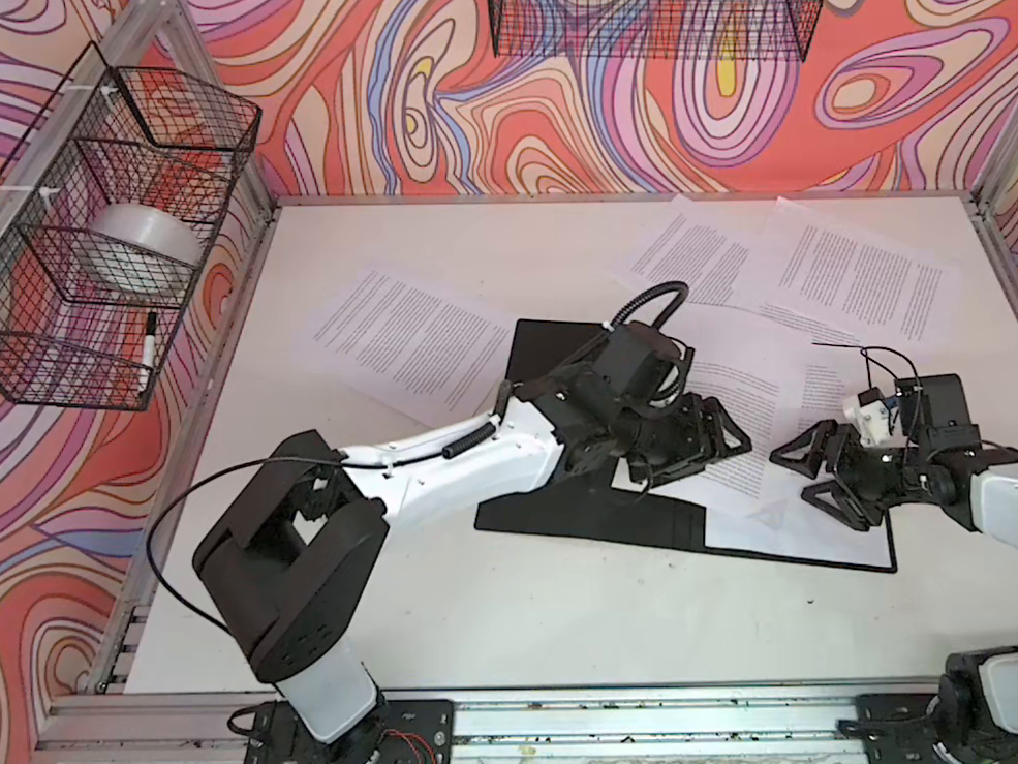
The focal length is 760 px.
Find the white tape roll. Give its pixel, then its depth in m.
(133, 252), 0.713 m
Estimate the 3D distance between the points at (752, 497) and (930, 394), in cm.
26.3
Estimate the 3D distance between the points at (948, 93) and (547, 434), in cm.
89.2
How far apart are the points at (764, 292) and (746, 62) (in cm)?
33.8
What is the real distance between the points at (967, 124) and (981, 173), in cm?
11.0
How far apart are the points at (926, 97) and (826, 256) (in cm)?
28.4
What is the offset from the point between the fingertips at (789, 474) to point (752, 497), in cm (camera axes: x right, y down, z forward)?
-4.1, 3.0, 0.8
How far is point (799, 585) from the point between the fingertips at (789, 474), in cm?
12.2
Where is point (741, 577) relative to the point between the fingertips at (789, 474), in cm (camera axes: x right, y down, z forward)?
-6.1, 11.1, -2.8
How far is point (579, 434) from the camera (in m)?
0.612
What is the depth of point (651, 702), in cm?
78.5
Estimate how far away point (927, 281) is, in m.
1.139
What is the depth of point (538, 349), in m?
1.055
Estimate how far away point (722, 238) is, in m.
1.195
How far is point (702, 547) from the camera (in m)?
0.877
